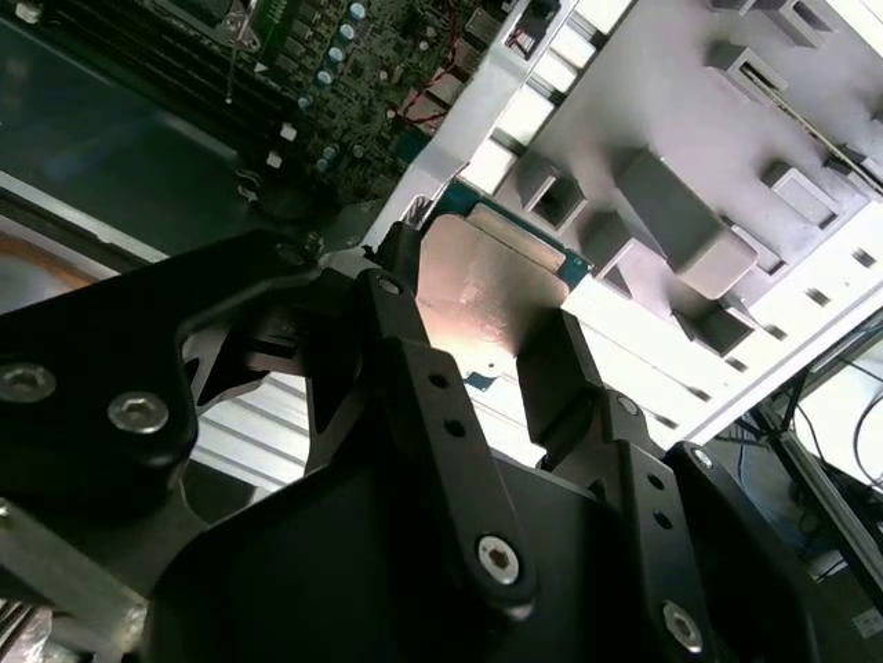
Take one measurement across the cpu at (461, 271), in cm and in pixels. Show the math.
Physical size ≈ 3.9 cm
Edge pixels: (422, 240), (532, 326)
Size in pixels = sqrt((532 - 422)^2 + (326 - 240)^2) = 140 px
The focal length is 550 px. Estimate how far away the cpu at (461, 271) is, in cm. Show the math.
Distance from the camera = focal length * physical size / size in pixels = 550 * 3.9 / 140 = 15.3 cm
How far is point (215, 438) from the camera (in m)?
0.53
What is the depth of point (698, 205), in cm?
27.1
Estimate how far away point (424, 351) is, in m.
0.09
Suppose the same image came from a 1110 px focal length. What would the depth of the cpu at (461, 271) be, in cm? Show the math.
Distance from the camera = focal length * physical size / size in pixels = 1110 * 3.9 / 140 = 30.9 cm
